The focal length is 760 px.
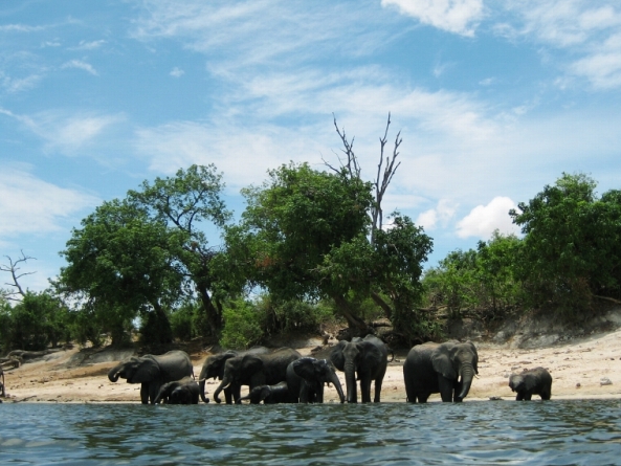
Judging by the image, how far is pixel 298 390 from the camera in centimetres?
2025

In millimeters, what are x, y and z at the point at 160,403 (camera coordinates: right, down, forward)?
(-4211, 4812, 21597)

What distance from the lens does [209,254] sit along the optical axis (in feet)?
151

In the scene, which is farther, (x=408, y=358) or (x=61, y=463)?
(x=408, y=358)

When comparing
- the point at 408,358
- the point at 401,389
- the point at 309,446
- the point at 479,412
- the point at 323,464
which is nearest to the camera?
the point at 323,464

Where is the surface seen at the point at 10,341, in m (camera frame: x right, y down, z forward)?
(-19.97, 7.28, 51.61)

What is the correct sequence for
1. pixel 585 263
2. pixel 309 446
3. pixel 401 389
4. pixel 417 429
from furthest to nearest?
1. pixel 585 263
2. pixel 401 389
3. pixel 417 429
4. pixel 309 446

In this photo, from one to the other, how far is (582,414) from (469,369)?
568 centimetres

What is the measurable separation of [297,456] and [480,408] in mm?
7434

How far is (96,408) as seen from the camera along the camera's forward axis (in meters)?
19.3

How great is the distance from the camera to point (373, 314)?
36935 mm

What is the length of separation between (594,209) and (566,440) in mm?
21954

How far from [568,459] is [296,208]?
86.5 feet

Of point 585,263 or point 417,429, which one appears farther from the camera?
point 585,263

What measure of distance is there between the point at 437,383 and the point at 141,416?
779cm

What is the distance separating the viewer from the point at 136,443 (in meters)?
9.72

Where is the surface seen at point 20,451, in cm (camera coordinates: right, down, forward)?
(-339, 256, 904)

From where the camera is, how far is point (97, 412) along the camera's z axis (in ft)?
57.9

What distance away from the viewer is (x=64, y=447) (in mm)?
9367

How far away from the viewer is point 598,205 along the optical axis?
28.5 metres

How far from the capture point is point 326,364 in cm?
1961

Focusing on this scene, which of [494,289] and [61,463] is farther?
[494,289]

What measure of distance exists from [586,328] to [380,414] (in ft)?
57.1
